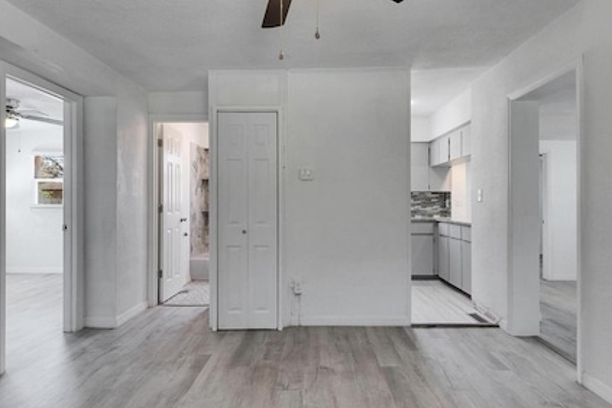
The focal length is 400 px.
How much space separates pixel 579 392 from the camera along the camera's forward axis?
7.95ft

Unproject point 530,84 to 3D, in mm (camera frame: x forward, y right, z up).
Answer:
(3097, 1752, 933)

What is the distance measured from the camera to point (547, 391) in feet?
8.04

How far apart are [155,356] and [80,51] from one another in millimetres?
2490

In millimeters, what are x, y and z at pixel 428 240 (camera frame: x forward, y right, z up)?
(5963, 1836, -545)

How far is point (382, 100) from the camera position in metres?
3.74

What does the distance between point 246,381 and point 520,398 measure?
1.68 meters

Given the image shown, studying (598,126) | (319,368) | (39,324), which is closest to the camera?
(598,126)

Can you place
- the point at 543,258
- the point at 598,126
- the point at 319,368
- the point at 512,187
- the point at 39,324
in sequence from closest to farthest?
the point at 598,126 < the point at 319,368 < the point at 512,187 < the point at 39,324 < the point at 543,258

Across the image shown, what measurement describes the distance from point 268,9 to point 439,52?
1.93m

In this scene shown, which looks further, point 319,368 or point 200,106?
point 200,106

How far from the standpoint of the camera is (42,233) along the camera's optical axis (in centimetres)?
700

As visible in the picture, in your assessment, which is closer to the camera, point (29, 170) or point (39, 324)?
point (39, 324)

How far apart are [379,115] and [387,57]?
0.53m

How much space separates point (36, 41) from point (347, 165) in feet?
8.32

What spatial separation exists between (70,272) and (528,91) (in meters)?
4.29

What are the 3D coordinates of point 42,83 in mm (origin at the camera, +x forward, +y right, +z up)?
(3306, -2107, 971)

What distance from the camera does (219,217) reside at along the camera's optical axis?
12.4ft

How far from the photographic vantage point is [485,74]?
3.94m

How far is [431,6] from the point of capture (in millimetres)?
2560

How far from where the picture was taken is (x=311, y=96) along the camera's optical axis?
379cm

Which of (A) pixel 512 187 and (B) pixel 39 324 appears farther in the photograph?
(B) pixel 39 324

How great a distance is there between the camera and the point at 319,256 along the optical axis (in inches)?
149
